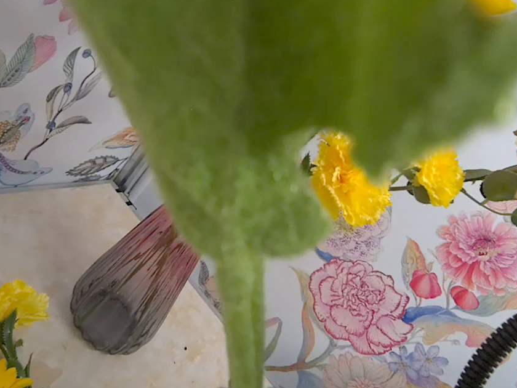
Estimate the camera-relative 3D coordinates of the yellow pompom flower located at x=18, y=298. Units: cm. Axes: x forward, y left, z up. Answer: (35.8, 20.0, -9.6)
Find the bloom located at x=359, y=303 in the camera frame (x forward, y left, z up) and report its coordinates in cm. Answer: (65.0, -17.3, -18.1)
